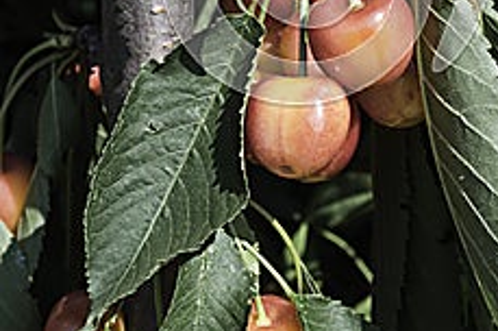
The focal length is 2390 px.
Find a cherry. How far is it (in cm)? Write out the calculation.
Location: (299, 127)
Opposite edges: (246, 107), (353, 146)
Apparent span = sqrt((353 - 246)**2 + (146 - 107)**2) = 114 px
Actual span ~ 2.3 cm
Distance from the camera = focal length * actual span / apparent span = 2390 * 2.3 / 114 = 48.2 cm
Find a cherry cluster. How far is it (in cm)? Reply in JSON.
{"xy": [327, 66], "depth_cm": 50.5}
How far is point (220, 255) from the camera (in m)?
0.501
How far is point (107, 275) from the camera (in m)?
0.472
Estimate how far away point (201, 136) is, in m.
0.486
